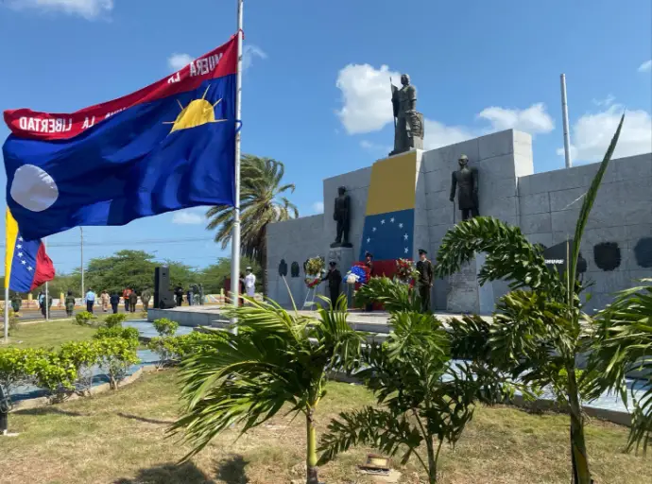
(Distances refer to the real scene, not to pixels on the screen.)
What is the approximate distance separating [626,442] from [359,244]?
13.0m

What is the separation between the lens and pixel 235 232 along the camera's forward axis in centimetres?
609

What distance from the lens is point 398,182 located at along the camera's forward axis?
53.1 ft

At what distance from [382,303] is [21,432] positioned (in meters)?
4.33

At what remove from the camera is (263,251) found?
28.7 m

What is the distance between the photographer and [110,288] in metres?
50.0

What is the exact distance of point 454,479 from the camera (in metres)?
4.11

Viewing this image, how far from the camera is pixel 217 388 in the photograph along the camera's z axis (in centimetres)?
296

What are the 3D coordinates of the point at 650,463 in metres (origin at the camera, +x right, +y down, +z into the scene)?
(2.70, 1.84, 4.29)

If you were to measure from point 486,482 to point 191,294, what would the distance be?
28948 millimetres

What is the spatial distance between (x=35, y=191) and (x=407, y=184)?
11.3 meters

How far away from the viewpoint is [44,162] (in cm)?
646

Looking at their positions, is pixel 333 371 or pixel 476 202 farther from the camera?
pixel 476 202

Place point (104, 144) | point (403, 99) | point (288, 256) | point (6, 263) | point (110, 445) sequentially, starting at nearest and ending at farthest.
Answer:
point (110, 445), point (104, 144), point (6, 263), point (403, 99), point (288, 256)

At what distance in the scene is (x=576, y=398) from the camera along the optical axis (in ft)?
9.65

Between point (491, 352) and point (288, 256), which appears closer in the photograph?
point (491, 352)

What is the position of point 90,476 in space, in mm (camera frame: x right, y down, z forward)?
(-1877, 1870, 4109)

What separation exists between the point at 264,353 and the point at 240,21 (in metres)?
4.89

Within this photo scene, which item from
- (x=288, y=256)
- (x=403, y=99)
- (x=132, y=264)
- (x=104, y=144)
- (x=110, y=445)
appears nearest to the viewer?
(x=110, y=445)

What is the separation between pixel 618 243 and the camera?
1152 cm

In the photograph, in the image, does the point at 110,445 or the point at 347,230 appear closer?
the point at 110,445

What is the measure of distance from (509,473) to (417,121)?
1359 centimetres

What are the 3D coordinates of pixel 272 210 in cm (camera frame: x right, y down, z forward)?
(-290, -172, 2800)
